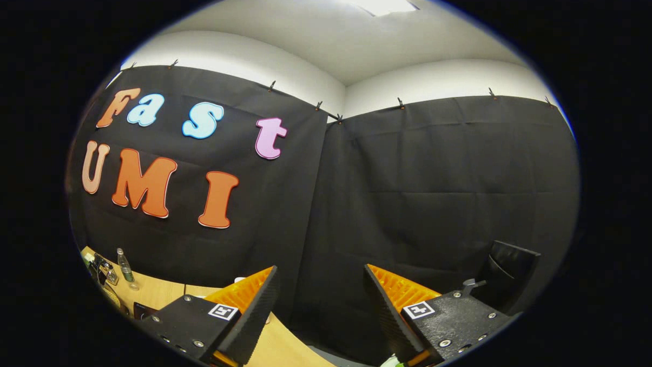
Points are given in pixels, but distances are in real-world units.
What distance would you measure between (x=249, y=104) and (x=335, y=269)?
119.0cm

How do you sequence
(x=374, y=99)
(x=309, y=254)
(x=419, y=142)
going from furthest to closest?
(x=374, y=99) → (x=309, y=254) → (x=419, y=142)

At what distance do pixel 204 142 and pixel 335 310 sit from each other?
1.27 meters

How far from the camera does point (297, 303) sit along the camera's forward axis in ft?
3.13

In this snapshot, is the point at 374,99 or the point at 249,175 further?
the point at 374,99

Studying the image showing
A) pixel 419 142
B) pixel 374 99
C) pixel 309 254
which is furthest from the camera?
pixel 374 99

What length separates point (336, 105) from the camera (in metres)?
2.02

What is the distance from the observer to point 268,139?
0.96 meters

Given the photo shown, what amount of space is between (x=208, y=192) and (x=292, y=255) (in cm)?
67.1

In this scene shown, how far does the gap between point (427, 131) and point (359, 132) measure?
18.08 inches

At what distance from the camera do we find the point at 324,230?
3.328 ft

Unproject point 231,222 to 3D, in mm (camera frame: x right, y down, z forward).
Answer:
(-499, 228, 795)

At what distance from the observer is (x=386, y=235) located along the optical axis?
73.3 centimetres

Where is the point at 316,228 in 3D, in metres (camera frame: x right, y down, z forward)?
(-0.061, 0.324, 1.068)

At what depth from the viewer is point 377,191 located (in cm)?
83.9

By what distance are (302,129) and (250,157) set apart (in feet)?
1.44

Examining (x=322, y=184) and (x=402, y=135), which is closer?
(x=402, y=135)

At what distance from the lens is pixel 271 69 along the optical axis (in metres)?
1.40

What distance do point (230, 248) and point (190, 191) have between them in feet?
1.32

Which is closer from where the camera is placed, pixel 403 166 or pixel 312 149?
pixel 403 166

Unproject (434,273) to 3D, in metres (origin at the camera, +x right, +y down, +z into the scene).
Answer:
(0.441, 0.396, 0.499)

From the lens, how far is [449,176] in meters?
0.57

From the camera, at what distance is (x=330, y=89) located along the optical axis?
1.95m
